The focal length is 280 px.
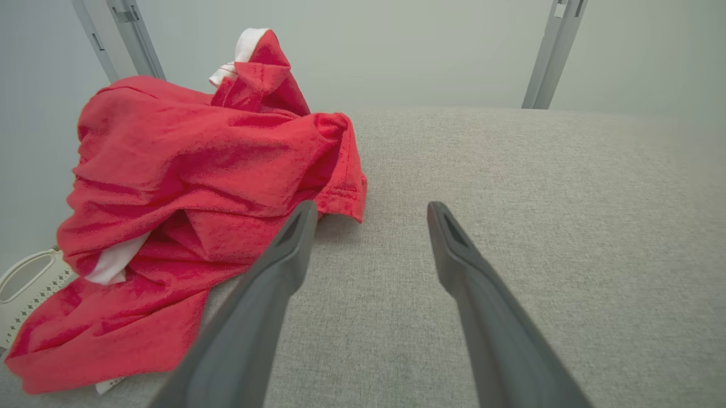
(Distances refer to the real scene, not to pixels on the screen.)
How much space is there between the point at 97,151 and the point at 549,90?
2.774 feet

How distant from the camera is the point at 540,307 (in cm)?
17.3

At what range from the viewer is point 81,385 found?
5.36 inches

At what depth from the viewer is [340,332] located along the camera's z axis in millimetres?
168

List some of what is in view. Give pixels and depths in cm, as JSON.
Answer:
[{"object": "garment", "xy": [171, 170], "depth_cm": 15.4}]

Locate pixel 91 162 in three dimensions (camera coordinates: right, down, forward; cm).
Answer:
(-17.0, -2.1, 16.7)

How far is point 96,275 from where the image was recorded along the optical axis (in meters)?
0.169

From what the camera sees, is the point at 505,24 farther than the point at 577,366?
Yes

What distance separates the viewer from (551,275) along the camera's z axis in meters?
0.188

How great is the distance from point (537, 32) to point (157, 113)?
74.5cm

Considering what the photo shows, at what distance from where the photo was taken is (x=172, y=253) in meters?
0.184

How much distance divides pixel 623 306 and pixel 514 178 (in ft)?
0.428

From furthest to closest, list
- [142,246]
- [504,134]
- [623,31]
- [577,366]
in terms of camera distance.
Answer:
[623,31] > [504,134] > [142,246] > [577,366]

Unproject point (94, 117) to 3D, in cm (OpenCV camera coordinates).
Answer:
(-17.5, -5.1, 17.3)

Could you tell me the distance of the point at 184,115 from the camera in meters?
0.159

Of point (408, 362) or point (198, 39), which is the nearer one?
point (408, 362)

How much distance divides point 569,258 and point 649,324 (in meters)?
0.056

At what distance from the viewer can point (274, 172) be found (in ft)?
0.554
